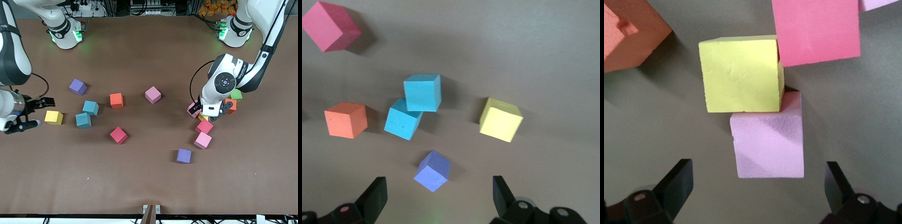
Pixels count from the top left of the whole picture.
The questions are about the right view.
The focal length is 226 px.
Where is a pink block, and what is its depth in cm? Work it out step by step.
Position in the image: (768, 143)
Opposite edges: (733, 137), (802, 134)
Apparent size = sqrt((802 - 733)**2 + (137 - 134)**2) = 69 px
Actual size ~ 5.9 cm
Depth = focal length * actual size / apparent size = 226 * 5.9 / 69 = 19.3 cm
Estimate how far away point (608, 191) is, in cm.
30.8
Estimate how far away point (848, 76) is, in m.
0.231
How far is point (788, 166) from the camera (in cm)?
19.5
